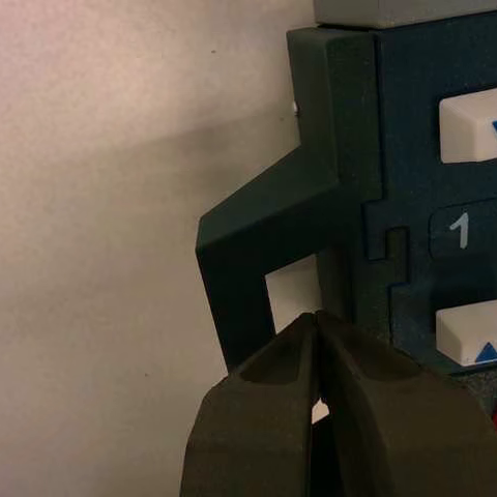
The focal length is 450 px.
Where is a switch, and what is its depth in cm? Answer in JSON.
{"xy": [488, 119], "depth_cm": 9.5}
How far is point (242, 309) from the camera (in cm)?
12.3
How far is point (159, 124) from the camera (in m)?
0.170
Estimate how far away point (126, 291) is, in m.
0.204
